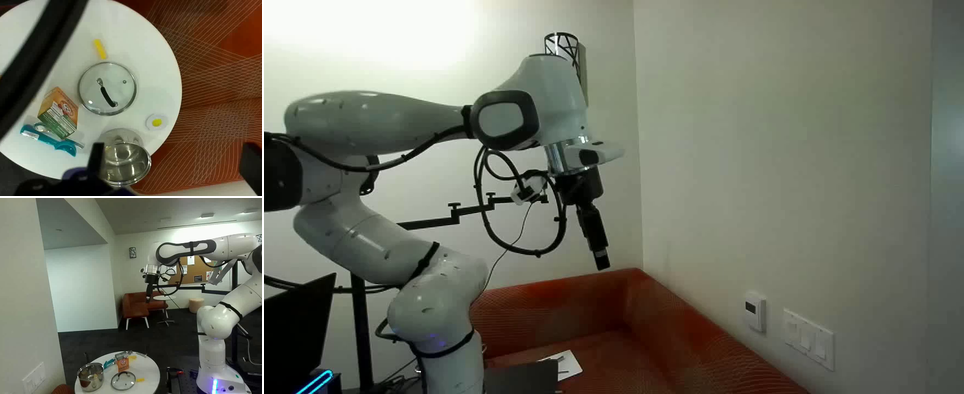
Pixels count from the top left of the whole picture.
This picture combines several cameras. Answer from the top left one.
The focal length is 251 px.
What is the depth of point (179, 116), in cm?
106.0
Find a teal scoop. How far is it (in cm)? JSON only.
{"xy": [46, 138], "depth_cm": 76.1}
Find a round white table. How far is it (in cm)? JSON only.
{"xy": [150, 61], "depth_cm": 69.3}
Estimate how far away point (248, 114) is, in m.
1.039
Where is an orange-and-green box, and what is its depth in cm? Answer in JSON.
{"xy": [60, 111], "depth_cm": 62.0}
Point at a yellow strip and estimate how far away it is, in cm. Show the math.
Pixel: (100, 49)
Edge pixels: (95, 39), (105, 58)
Apparent size = sqrt((105 - 95)**2 + (58 - 39)**2) = 21 px
Actual size ~ 5.5 cm
Depth = focal length * actual size / apparent size = 251 * 5.5 / 21 = 65.7 cm
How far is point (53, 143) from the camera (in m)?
0.771
